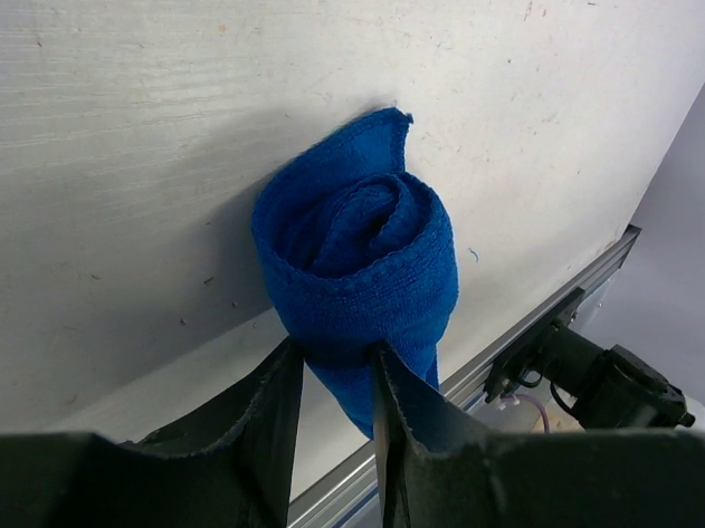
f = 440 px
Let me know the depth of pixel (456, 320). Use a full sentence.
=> The distance from the camera to pixel (456, 320) comes out to 309 millimetres.
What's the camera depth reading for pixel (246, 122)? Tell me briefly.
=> Looking through the camera, pixel (246, 122) is about 119 millimetres away.
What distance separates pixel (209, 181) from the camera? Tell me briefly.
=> The z-distance from the camera to pixel (209, 181) is 120 millimetres.
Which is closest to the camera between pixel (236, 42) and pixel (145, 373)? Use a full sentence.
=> Looking at pixel (236, 42) and pixel (145, 373), what sits nearer the lens is pixel (236, 42).
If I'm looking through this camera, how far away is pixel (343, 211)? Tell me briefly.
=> Pixel (343, 211) is at a depth of 131 millimetres.
